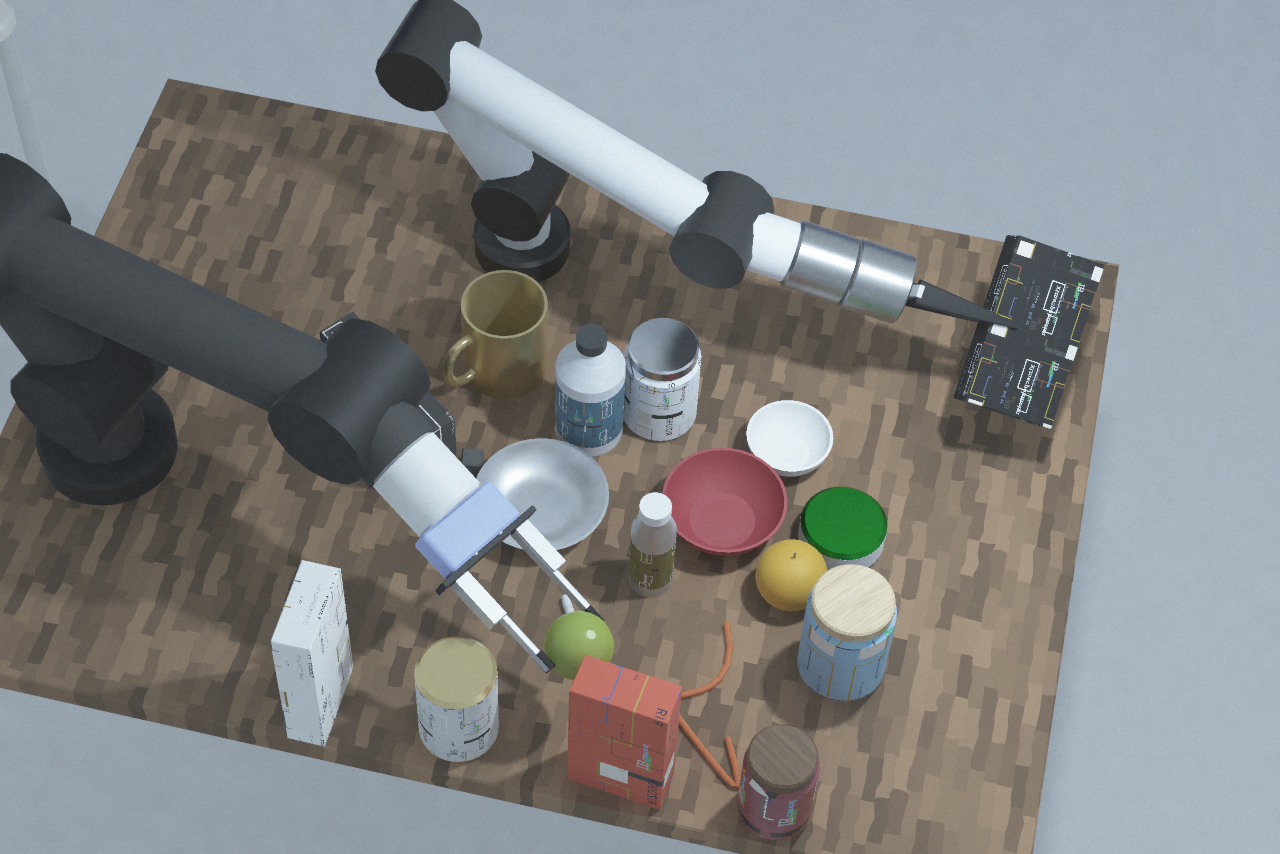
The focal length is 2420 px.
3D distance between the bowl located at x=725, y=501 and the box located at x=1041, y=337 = 0.35 meters
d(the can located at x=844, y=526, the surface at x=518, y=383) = 0.37 meters
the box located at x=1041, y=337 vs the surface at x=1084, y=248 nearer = the box located at x=1041, y=337
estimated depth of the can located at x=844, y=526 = 2.35 meters
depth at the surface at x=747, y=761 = 2.13 meters
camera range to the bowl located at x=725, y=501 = 2.40 meters
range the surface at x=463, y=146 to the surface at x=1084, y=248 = 1.66 meters
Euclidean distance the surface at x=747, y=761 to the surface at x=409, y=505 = 0.38 meters
